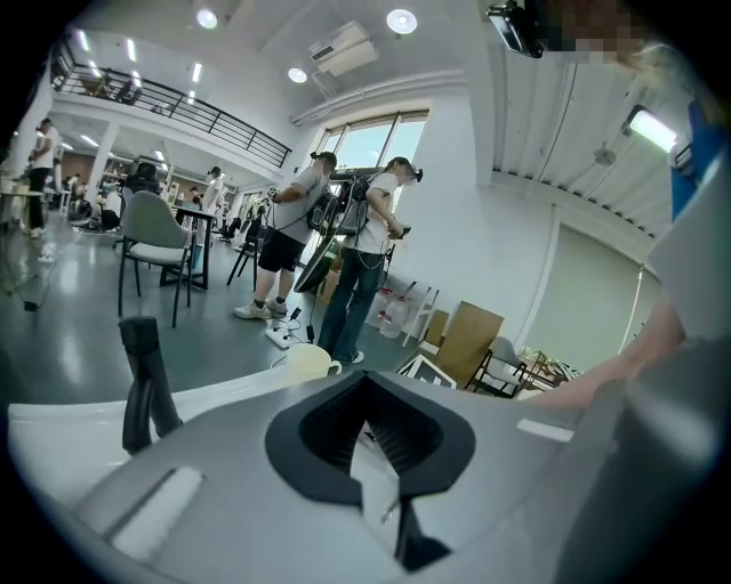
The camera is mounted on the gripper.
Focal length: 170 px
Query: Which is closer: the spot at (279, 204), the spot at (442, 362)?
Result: Comparing the spot at (279, 204) and the spot at (442, 362), the smaller distance from the camera belongs to the spot at (279, 204).
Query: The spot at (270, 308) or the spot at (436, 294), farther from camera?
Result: Of the pair the spot at (270, 308) and the spot at (436, 294), the one farther out is the spot at (436, 294).
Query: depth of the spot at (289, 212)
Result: Measured from the camera, the spot at (289, 212) is 4.4 feet away.
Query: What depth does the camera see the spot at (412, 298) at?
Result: The z-distance from the camera to the spot at (412, 298) is 7.1 feet.
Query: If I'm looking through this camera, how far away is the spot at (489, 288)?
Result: Measured from the camera, the spot at (489, 288) is 6.6 feet away.
